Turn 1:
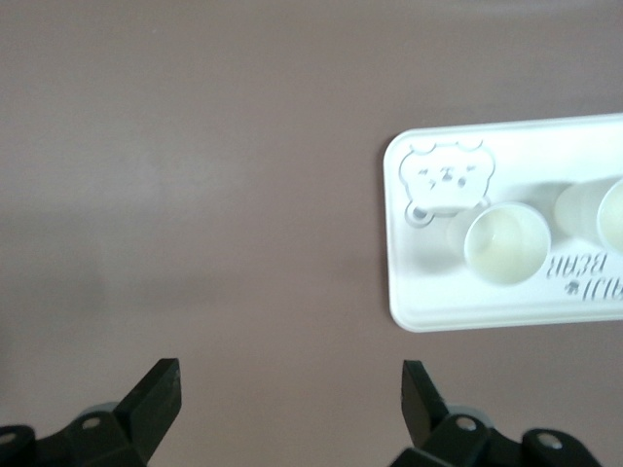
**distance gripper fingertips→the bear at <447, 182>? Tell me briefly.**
31.3 cm.

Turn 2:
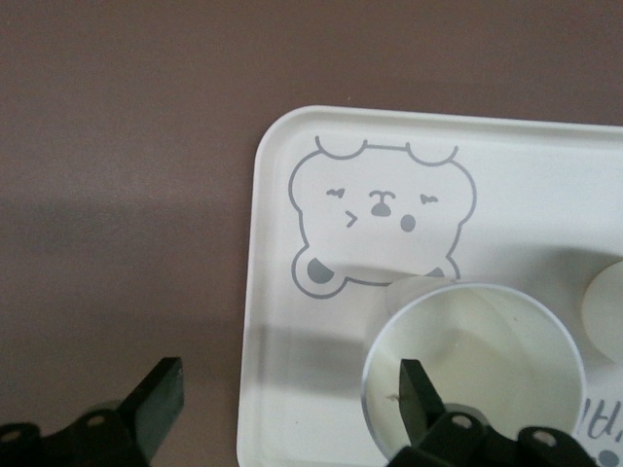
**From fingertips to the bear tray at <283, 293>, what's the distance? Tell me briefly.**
My estimate: 5.8 cm.

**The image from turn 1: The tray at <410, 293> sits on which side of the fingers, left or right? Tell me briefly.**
right

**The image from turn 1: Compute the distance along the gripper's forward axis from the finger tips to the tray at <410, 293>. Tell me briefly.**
About 26.2 cm, forward only.

